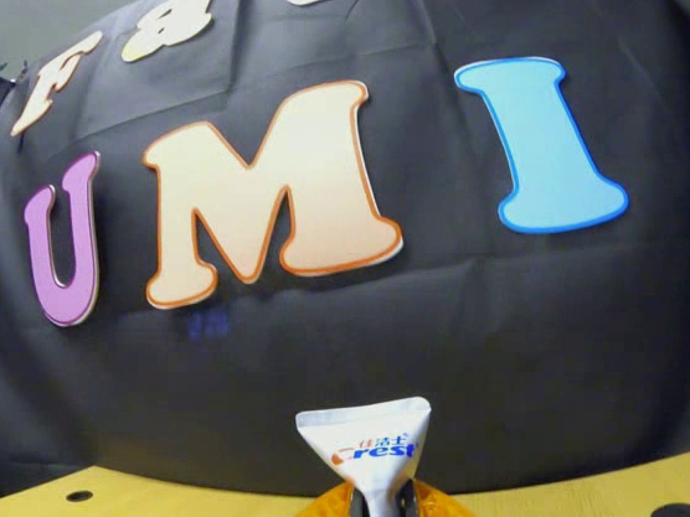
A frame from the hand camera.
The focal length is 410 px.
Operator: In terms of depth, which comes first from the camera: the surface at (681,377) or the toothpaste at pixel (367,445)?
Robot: The toothpaste at pixel (367,445).
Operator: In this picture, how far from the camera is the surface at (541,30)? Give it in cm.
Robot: ~50.8 cm.
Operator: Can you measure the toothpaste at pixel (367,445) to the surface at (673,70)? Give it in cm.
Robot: ~75.9 cm.
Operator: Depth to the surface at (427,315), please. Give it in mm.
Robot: ~467 mm.
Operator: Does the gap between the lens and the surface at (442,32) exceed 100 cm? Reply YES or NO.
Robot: NO.
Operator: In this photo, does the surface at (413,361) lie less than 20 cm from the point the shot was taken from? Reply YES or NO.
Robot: NO.
